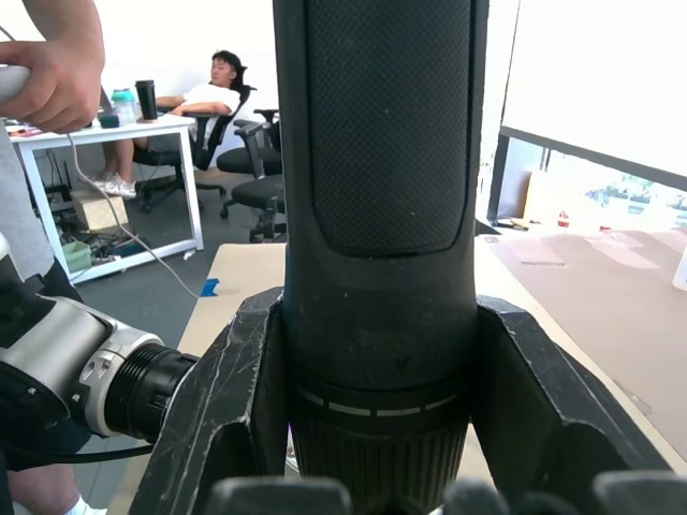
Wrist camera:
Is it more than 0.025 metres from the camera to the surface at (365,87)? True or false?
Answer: True
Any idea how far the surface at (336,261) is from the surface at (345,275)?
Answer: Roughly 0.003 metres
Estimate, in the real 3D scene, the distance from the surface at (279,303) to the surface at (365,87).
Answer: Roughly 0.043 metres
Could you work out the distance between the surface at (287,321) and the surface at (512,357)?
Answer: Roughly 0.039 metres
